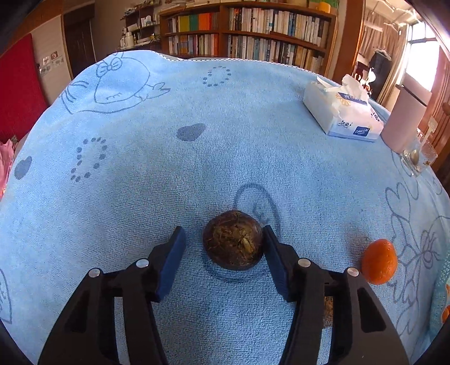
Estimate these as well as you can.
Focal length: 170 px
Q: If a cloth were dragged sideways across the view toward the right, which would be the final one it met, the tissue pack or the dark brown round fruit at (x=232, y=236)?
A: the tissue pack
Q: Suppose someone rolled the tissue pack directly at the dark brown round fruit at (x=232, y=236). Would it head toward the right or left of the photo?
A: left
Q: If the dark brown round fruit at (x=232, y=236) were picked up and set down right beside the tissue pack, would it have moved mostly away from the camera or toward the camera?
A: away from the camera
